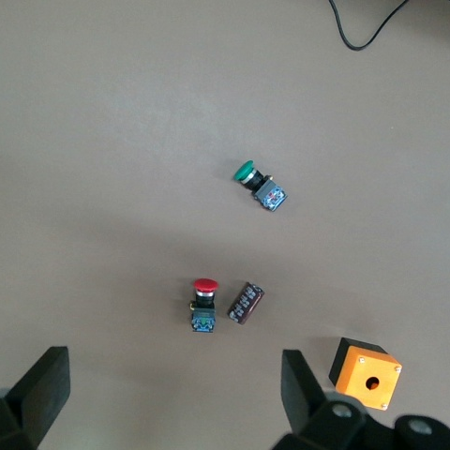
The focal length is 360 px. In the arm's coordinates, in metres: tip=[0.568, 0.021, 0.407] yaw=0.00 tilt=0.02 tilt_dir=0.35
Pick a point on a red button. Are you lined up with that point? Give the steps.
Red button: at (203, 285)
Spot straight below the gripper: (188, 236)
Offset right in the image ≈ 0.024 m
Offset up in the image ≈ -0.072 m
Image right, in the arm's axes = (cos(yaw), sin(yaw)) = (cos(0.00), sin(0.00)) = (1.000, 0.000)
Image up, in the arm's axes = (-sin(yaw), cos(yaw)) = (0.000, 1.000)
Move = offset right * image right + offset up * image up = 0.024 * (1.000, 0.000) + (-0.072) * (0.000, 1.000) = (0.024, -0.072) m
Target = tip + move = (0.568, 0.021) + (0.024, -0.072) = (0.592, -0.051) m
Length of the move = sqrt(0.024^2 + (-0.072)^2) = 0.076 m
Lined up (within 0.02 m)? 0.076 >= 0.02, so no
